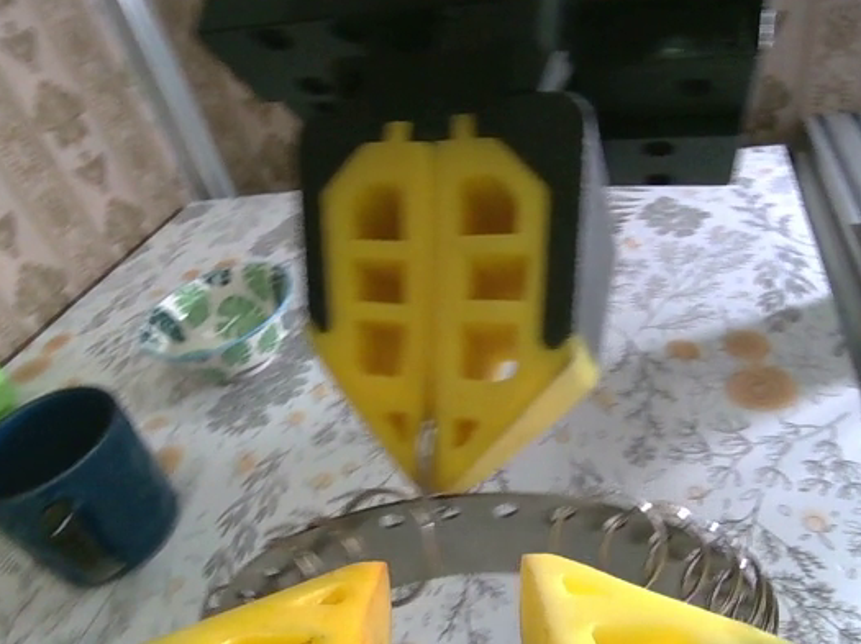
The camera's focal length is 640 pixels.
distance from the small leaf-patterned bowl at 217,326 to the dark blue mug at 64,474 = 0.23 meters
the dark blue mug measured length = 0.12 meters
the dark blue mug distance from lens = 0.32 meters
